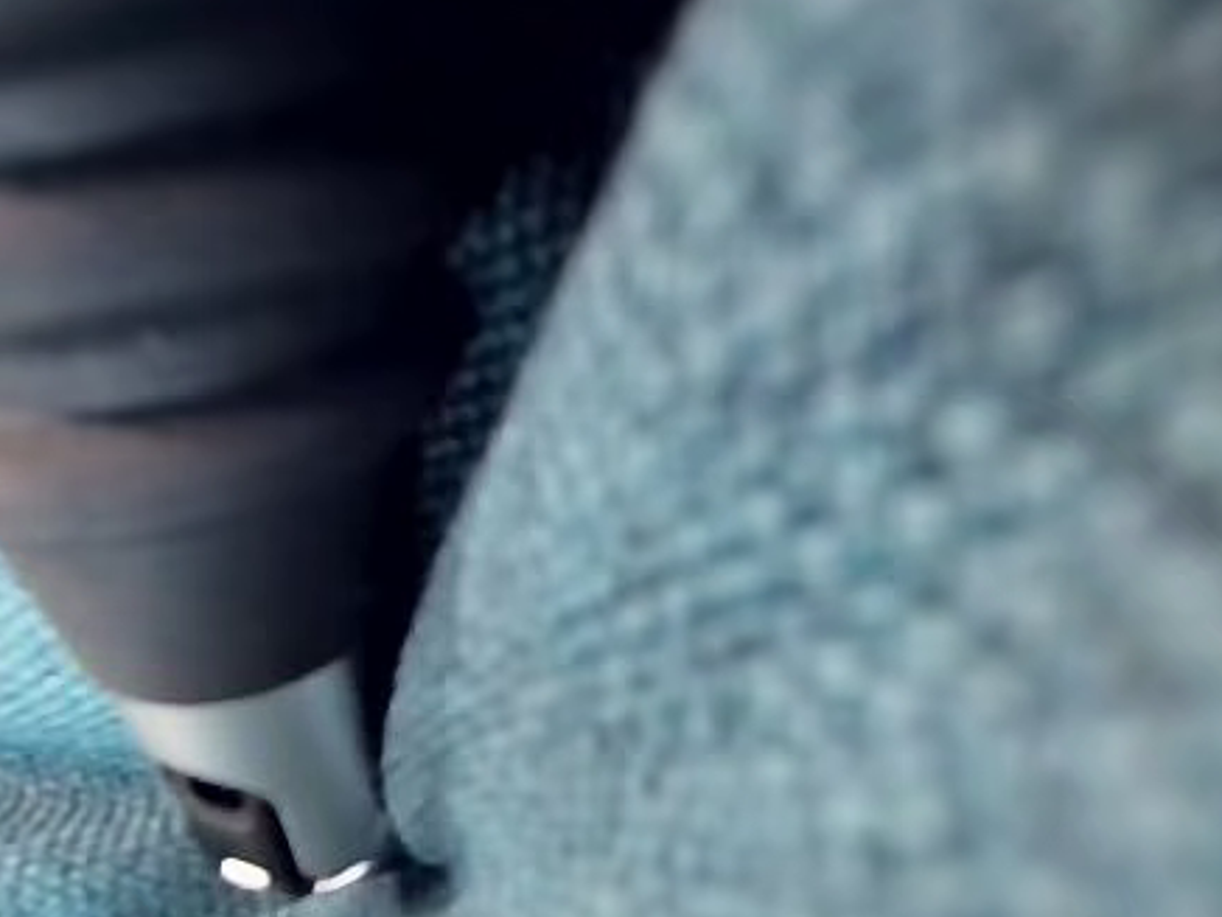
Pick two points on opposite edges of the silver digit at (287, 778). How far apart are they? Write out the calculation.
Real size ≈ 1.9 cm
Opposite edges: (184, 807), (368, 756)
Size in the image = √((368 − 184)² + (807 − 756)²) = 191 px
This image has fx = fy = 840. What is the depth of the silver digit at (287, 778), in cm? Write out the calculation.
Depth = focal length × real size / size in the image = 840 × 1.9 / 191 = 8.4 cm
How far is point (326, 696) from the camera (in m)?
0.078
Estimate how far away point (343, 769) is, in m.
0.082
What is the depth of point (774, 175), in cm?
4.7
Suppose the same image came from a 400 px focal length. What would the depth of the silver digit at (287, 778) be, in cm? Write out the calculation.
Depth = focal length × real size / size in the image = 400 × 1.9 / 191 = 4.0 cm
